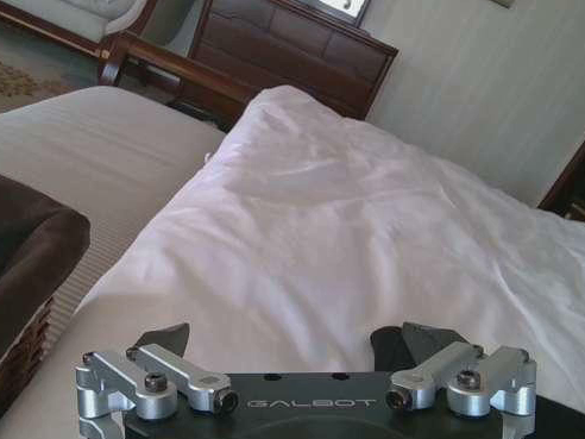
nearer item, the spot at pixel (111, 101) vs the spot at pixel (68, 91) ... the spot at pixel (111, 101)
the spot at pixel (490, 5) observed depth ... 3.07 m
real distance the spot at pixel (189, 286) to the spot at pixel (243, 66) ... 2.63 m
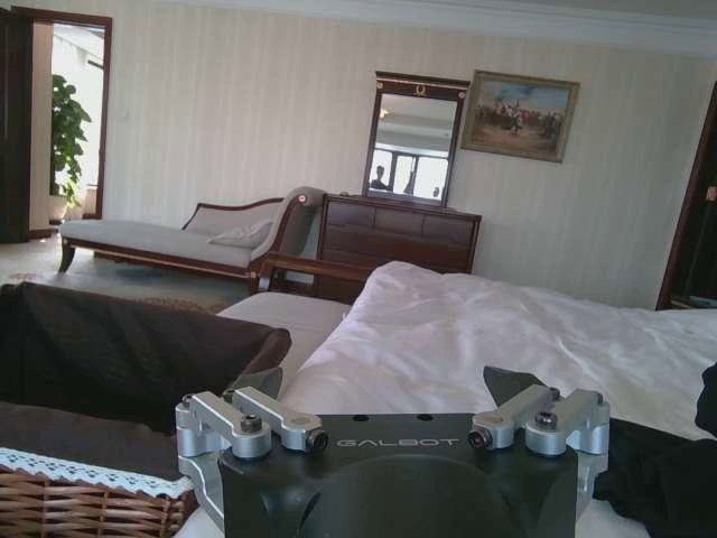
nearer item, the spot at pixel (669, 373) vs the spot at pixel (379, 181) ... the spot at pixel (669, 373)
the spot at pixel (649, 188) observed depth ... 3.39 m
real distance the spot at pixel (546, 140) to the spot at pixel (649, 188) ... 0.87 m
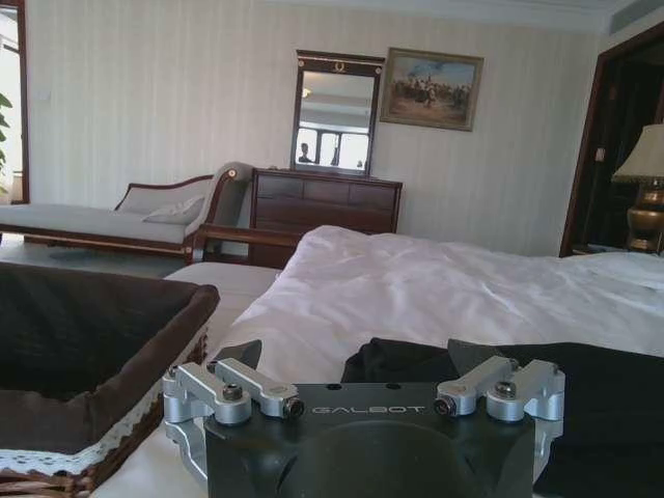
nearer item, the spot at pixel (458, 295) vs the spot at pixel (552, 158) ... the spot at pixel (458, 295)
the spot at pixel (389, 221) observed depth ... 3.18 m
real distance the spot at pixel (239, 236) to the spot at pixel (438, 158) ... 2.36 m
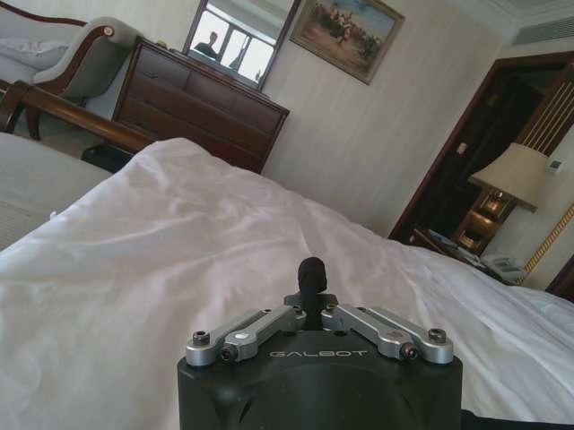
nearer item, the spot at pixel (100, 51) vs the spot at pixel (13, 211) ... the spot at pixel (13, 211)
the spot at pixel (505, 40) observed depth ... 3.12 m
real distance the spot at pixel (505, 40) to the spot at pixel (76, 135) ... 3.67 m
